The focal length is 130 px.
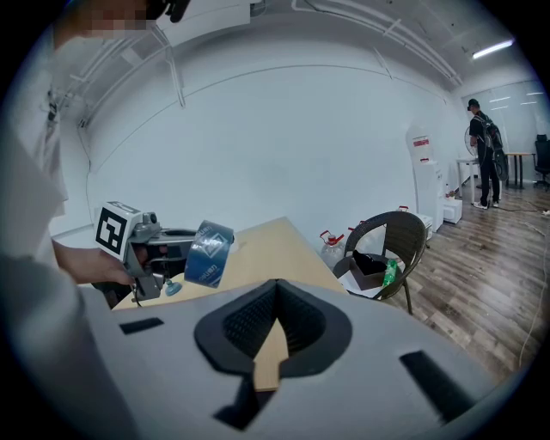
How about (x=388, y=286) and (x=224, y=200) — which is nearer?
(x=388, y=286)

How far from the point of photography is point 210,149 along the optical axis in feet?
3.093

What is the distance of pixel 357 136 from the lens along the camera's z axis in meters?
1.026

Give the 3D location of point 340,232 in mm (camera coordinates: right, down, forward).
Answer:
(603, 147, 1148)

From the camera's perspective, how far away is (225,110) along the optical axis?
89.4 cm

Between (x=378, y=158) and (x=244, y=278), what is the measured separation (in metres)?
1.572

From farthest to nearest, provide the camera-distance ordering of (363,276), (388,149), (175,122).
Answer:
(388,149)
(175,122)
(363,276)

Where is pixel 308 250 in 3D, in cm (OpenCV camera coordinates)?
(11.1, 12.0, 44.6)

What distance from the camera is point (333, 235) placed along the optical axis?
992 mm

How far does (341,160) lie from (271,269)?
1.118 m

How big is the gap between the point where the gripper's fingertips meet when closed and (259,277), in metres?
0.313

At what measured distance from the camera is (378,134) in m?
1.035

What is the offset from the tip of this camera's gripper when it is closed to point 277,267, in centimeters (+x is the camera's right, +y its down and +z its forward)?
(0.8, 11.3, 30.0)

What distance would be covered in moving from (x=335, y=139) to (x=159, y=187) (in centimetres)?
167.5

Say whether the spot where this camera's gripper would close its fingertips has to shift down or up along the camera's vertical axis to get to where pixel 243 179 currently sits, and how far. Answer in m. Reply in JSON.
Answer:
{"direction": "up", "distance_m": 0.358}

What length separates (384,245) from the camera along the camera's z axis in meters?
0.739

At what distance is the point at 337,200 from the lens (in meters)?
1.102

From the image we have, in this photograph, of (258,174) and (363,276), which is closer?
(363,276)

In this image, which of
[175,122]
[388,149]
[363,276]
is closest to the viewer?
[363,276]

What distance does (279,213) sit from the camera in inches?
42.28

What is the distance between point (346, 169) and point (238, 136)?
993 mm

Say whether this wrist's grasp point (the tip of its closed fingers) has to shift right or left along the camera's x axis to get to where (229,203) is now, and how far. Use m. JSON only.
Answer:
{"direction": "left", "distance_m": 0.380}

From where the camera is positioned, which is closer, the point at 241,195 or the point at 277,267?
the point at 277,267

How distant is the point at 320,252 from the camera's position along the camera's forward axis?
1145 millimetres

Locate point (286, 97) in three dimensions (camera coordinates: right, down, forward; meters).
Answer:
(0.087, -1.069, 0.915)

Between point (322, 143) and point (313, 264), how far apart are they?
106.3cm

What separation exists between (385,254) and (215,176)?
1.424m
